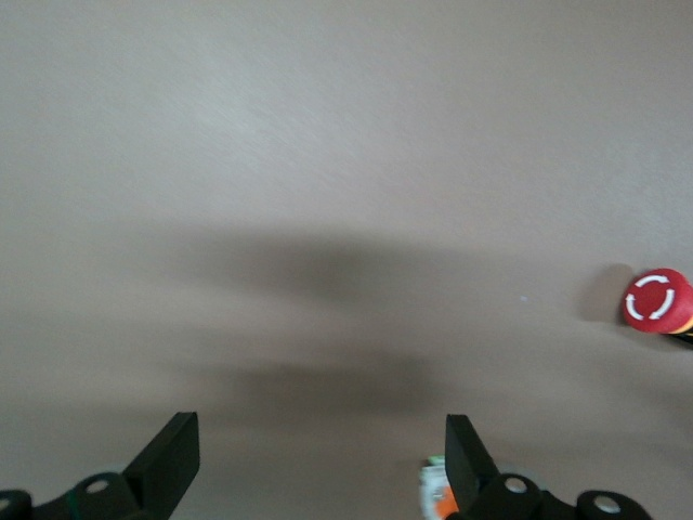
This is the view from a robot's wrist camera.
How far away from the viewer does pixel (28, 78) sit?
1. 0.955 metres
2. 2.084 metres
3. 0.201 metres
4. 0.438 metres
3. 0.201 metres
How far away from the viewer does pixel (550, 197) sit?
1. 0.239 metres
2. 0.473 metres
1. 0.239 metres
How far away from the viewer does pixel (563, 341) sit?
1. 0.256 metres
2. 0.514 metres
1. 0.256 metres
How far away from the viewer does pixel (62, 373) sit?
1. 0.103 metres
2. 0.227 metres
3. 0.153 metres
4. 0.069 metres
2. 0.227 metres
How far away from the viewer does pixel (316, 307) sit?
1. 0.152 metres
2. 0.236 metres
2. 0.236 metres
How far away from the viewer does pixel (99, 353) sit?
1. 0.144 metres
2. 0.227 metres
2. 0.227 metres
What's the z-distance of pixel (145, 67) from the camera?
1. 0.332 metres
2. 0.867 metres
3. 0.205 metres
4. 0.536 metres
3. 0.205 metres
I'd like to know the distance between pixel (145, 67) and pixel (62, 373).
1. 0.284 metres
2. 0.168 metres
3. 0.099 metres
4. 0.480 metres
2. 0.168 metres
